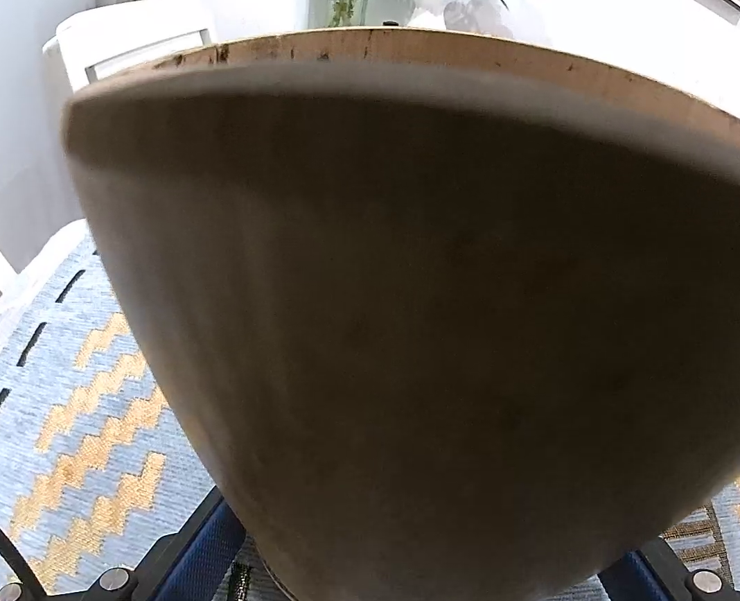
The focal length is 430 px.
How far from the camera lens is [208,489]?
11.9 cm

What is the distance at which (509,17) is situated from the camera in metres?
0.732

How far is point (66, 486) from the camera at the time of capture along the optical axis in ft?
0.365

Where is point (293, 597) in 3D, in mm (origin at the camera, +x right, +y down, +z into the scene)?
(-22, 76, 91)

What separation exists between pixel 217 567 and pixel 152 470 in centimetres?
5.4

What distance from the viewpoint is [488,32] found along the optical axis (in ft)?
2.493

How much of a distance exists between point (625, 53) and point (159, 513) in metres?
1.094

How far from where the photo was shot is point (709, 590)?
4.8cm

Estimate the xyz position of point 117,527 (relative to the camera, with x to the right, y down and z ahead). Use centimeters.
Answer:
(-8.3, 6.7, 10.4)

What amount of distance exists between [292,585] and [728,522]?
166 millimetres

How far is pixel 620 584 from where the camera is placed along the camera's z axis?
2.63 inches

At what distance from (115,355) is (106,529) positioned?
3.00 inches

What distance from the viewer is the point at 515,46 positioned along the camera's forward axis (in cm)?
6.9

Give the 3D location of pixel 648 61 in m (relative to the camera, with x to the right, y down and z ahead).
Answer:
(0.613, -0.596, 0.726)

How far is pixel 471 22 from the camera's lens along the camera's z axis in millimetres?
751

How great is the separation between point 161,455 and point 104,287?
10.9 cm

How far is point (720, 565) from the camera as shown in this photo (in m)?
0.094

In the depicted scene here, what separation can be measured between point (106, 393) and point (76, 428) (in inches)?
0.75
